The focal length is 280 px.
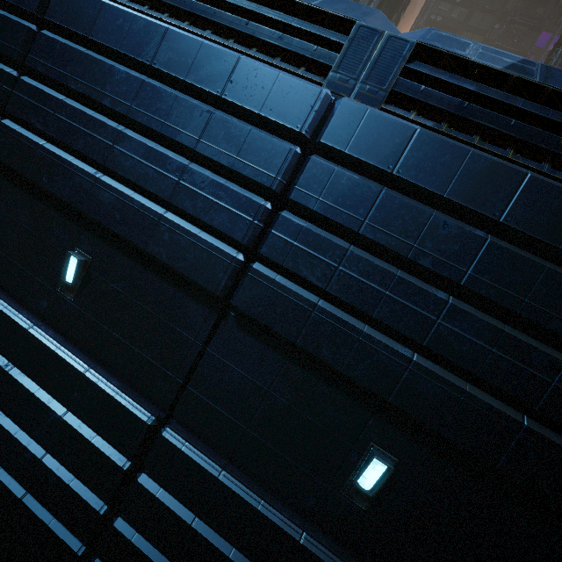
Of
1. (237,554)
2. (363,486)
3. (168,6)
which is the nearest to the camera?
(363,486)

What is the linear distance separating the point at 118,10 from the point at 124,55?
2.71 feet

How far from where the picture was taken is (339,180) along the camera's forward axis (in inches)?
162

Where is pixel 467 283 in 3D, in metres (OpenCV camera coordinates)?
(2.48, 0.03, 3.74)

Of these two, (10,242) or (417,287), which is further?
(10,242)

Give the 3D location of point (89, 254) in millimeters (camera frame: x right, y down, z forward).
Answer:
(-3625, -506, 5309)

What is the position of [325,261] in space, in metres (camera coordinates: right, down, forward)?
(0.65, -0.29, 4.14)

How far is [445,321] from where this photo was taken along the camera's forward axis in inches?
149

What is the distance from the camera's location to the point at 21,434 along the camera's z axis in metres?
5.39

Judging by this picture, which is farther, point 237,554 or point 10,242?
point 10,242

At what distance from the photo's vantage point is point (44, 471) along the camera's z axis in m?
5.18

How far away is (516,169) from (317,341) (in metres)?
3.47

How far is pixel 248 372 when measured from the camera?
4594mm

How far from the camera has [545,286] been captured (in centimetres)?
355

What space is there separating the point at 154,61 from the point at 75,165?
233cm

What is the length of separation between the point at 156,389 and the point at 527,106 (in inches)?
286

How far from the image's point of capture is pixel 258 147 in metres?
4.39

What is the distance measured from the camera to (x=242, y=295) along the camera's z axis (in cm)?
441

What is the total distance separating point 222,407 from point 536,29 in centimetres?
5816

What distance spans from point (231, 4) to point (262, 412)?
7145mm

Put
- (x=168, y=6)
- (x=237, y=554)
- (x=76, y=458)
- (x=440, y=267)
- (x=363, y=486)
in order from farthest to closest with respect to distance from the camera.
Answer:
(x=168, y=6) → (x=76, y=458) → (x=237, y=554) → (x=363, y=486) → (x=440, y=267)

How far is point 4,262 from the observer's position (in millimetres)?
5754

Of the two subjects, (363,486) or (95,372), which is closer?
(363,486)
